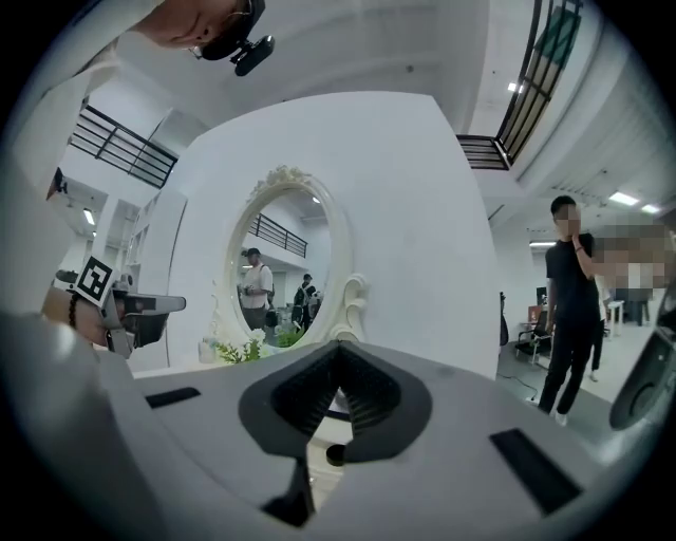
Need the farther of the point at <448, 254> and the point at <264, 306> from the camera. The point at <264, 306>.
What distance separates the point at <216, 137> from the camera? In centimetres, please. 114.8cm.
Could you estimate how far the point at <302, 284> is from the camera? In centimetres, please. 50.3cm.
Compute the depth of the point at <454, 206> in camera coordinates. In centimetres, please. 39.1cm.
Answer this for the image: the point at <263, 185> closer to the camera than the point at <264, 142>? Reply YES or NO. YES.
